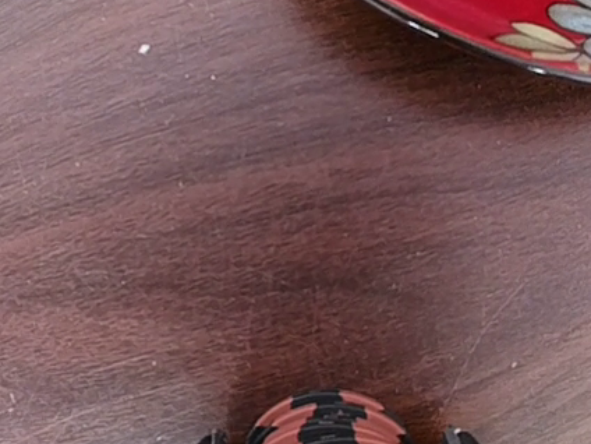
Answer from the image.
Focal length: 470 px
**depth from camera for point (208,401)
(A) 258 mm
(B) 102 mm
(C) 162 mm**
B

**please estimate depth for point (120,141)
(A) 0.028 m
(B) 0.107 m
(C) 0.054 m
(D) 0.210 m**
B

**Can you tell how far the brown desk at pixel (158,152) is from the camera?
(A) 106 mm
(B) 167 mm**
A

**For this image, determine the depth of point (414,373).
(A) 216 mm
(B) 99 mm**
B

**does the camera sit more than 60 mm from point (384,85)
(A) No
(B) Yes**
B

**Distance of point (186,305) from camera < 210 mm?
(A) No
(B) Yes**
B

